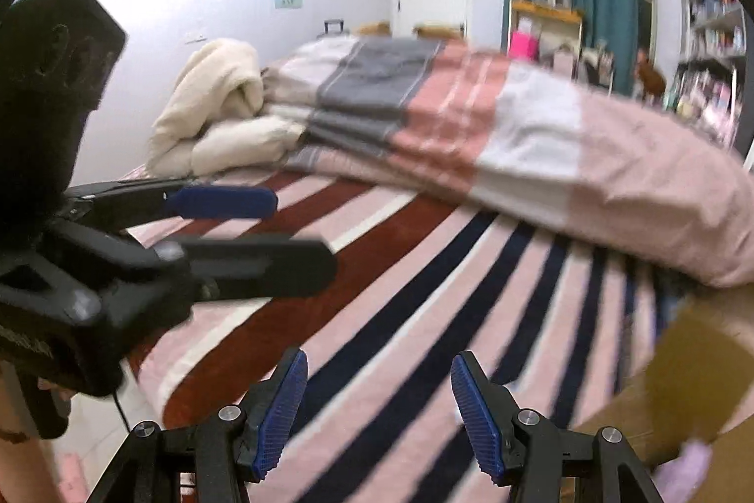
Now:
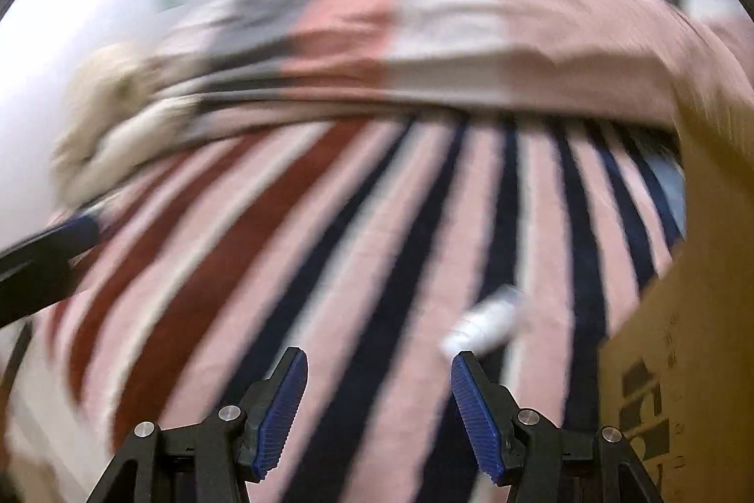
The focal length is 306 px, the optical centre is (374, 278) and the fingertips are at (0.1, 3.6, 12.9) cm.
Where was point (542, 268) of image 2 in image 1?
[541, 371]
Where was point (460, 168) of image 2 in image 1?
[511, 276]
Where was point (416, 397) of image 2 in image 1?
[429, 436]
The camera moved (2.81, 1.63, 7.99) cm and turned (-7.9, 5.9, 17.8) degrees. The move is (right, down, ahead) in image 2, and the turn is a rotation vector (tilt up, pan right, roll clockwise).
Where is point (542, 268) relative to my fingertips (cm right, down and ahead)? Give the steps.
In image 1: (541, 371)
Lens distortion: too large to triangulate
Estimated depth ≈ 20.3 cm
Right of the camera ≈ 12.4 cm
Down from the camera ≈ -0.7 cm
From the fingertips = (right, down, depth) − fingertips = (12.4, -0.7, 20.3) − (0.1, 3.6, 12.9) = (12.3, -4.3, 7.4) cm
Between the fingers? no
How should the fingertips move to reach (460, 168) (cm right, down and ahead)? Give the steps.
In image 1: (511, 276)
Lens distortion: too large to triangulate
Estimated depth ≈ 29.3 cm
Right of the camera ≈ 8.9 cm
Down from the camera ≈ -11.3 cm
From the fingertips = (right, down, depth) − fingertips = (8.9, -11.3, 29.3) − (0.1, 3.6, 12.9) = (8.8, -14.9, 16.4) cm
Between the fingers? no
